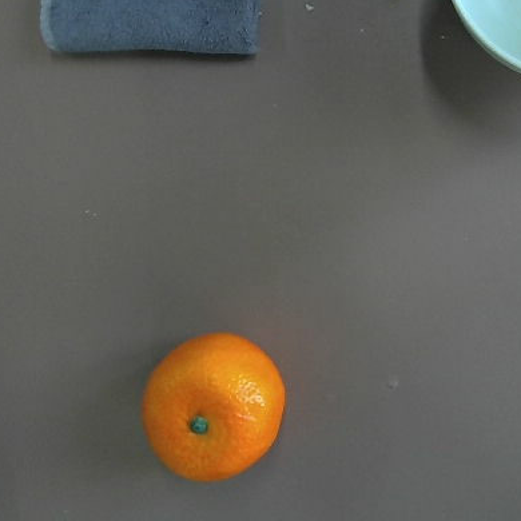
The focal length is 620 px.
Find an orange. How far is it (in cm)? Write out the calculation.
Pixel: (214, 394)
Endpoints: (148, 439), (278, 374)
Size in the image = √((278 − 148)² + (439 − 374)²) = 145 px
Real size ≈ 7.2 cm
Depth = focal length × real size ÷ size in the image = 620 × 7.2 ÷ 145 = 30.8 cm
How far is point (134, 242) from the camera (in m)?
0.361
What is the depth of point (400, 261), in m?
0.349
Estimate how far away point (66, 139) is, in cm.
36.6
